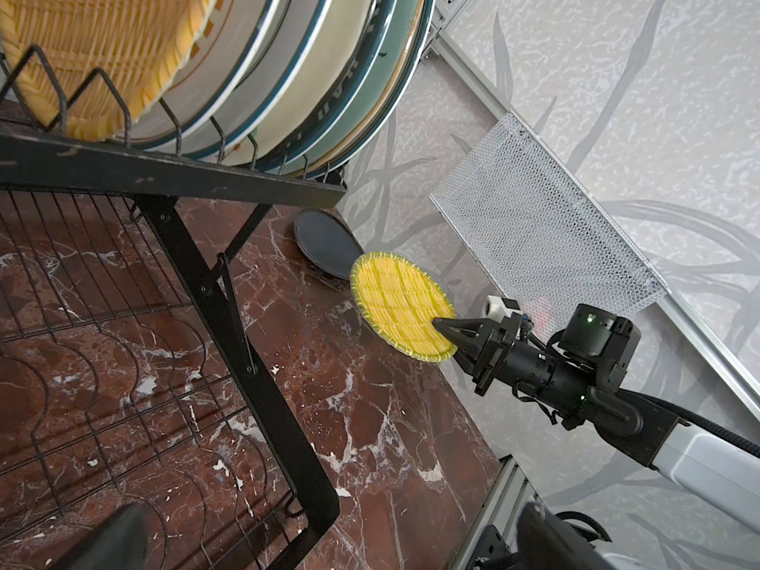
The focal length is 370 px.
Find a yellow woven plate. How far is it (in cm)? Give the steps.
Position in the image: (401, 298)
Edge pixels: (357, 259), (453, 354)
Span in the image = √((453 − 357)² + (354 − 259)²) = 135 px
Actual span ≈ 18.1 cm
Distance from the camera = focal length × actual span / span in the image = 370 × 18.1 / 135 = 49.6 cm
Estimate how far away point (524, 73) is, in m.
0.68
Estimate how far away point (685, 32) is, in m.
0.55
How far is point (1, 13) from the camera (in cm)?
20.3
